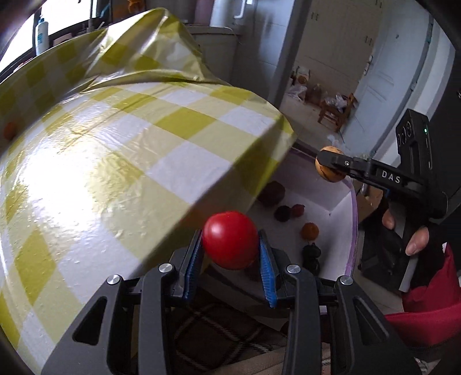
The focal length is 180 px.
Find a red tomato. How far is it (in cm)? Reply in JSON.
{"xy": [229, 238], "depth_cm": 9.6}
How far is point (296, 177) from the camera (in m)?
0.421
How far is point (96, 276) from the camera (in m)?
0.081
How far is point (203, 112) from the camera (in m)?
0.208
